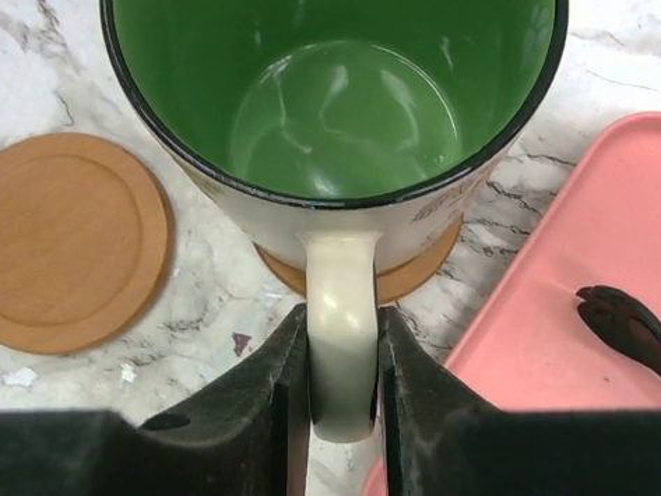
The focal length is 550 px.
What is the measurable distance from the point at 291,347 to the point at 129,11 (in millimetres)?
82

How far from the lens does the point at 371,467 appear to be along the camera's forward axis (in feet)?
0.696

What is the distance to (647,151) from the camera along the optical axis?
0.224m

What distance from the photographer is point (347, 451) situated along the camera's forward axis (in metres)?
0.214

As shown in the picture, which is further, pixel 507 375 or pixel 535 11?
pixel 507 375

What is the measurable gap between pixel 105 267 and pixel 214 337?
5.1 cm

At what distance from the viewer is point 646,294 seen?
0.708 ft

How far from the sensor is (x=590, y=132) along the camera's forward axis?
23.0cm

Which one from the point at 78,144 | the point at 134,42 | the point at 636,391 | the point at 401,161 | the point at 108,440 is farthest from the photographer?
the point at 78,144

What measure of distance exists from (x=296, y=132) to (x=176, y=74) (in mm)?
47

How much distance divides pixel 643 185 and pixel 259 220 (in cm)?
18.0

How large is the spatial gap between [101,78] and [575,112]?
0.207 m

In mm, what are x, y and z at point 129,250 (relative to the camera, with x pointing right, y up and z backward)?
(-80, -1, -225)

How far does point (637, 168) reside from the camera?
0.734 ft

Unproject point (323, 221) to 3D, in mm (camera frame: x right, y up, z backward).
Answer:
(-1, 5, -113)

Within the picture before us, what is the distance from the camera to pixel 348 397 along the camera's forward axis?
0.416 feet

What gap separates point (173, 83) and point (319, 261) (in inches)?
2.50

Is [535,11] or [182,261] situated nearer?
[535,11]

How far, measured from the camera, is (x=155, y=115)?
0.384 ft

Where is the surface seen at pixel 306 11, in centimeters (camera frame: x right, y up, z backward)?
(-0.8, 7.6, -17.8)

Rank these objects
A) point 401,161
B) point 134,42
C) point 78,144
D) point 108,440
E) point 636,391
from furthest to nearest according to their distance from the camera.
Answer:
point 78,144 → point 636,391 → point 401,161 → point 134,42 → point 108,440

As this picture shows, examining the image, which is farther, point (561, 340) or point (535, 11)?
point (561, 340)

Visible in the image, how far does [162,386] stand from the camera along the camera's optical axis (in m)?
0.221
